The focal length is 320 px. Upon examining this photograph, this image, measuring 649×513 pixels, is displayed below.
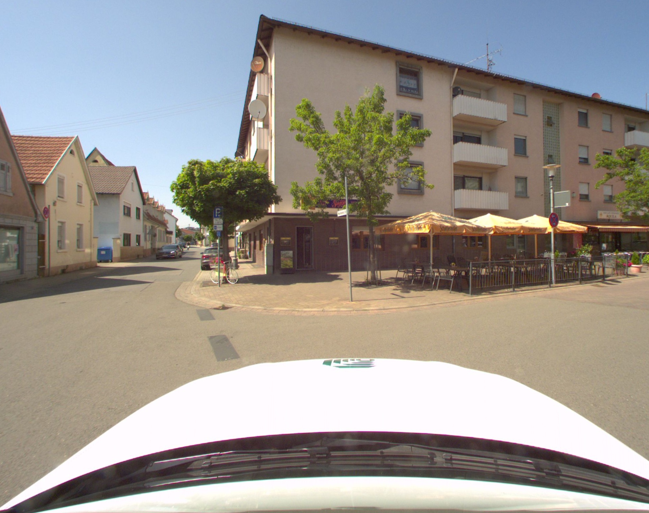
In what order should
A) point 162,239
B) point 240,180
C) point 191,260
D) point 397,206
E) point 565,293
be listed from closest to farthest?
point 565,293 < point 240,180 < point 397,206 < point 191,260 < point 162,239

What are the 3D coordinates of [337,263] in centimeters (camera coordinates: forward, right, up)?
(1683, 74, -32)

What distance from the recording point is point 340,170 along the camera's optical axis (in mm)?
9980

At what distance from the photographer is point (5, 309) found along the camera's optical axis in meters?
9.01

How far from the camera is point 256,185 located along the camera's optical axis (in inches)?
482

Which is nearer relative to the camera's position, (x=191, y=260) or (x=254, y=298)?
(x=254, y=298)

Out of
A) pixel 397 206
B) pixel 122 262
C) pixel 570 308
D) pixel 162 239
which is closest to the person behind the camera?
pixel 570 308

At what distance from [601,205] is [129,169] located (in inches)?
1631

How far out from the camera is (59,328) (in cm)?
663

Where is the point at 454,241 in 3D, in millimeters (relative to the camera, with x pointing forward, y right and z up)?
(18917, 7954, 937)

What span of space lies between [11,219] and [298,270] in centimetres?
1218

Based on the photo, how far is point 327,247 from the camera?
54.6 feet

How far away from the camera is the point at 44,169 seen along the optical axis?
17.0m

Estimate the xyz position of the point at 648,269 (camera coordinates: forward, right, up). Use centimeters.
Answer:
(1600, 1733, -70)

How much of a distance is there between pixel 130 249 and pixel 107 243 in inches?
143

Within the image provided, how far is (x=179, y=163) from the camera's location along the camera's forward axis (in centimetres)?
1244

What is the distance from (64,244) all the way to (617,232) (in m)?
38.8

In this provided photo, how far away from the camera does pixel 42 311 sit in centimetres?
863

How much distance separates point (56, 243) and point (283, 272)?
12.8m

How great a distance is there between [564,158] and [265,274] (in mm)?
22957

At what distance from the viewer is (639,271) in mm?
14901

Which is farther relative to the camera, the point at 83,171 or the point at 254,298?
the point at 83,171

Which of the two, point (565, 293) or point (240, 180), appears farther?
point (240, 180)
